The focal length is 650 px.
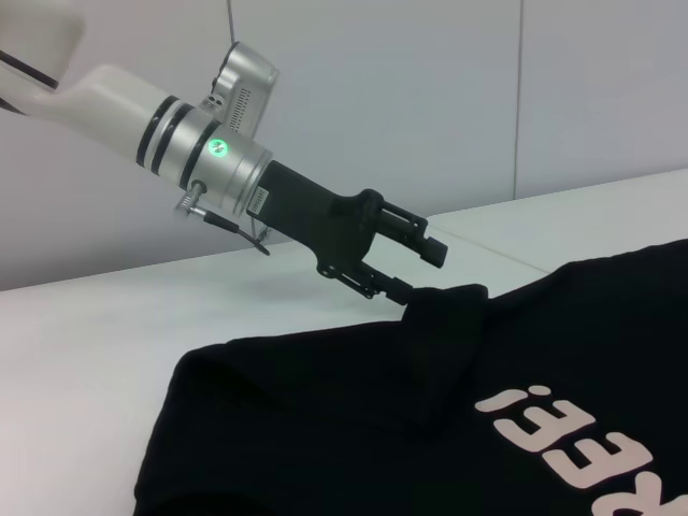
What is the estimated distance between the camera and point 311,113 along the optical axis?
0.834 metres

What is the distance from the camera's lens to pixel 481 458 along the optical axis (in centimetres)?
36.3

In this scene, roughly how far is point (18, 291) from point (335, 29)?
47.6 centimetres

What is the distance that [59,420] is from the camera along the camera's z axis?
0.439 meters

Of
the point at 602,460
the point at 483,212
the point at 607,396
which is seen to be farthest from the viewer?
the point at 483,212

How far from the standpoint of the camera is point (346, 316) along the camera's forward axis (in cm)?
57.4

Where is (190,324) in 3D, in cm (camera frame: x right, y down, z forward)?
(-14.2, 5.8, 58.0)

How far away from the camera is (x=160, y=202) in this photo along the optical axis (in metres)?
0.799

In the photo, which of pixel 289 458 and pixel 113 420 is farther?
pixel 113 420

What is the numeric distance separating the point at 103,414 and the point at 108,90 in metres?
0.237

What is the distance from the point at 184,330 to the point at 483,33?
0.580m

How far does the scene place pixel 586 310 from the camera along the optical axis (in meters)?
0.550

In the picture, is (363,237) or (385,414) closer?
(385,414)

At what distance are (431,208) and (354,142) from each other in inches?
6.11

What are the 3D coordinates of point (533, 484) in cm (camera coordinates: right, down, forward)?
(9.5, 11.7, 34.1)

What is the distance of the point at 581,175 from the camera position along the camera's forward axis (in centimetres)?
100.9

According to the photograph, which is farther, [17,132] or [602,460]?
[17,132]

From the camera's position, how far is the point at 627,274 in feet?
2.043

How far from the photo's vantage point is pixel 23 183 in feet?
2.421

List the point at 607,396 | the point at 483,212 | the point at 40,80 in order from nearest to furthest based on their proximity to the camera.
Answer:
the point at 607,396 < the point at 40,80 < the point at 483,212

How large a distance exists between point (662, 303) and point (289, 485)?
0.372 meters

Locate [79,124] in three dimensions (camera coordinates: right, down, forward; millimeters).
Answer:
(-206, -102, 497)

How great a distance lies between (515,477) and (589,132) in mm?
764
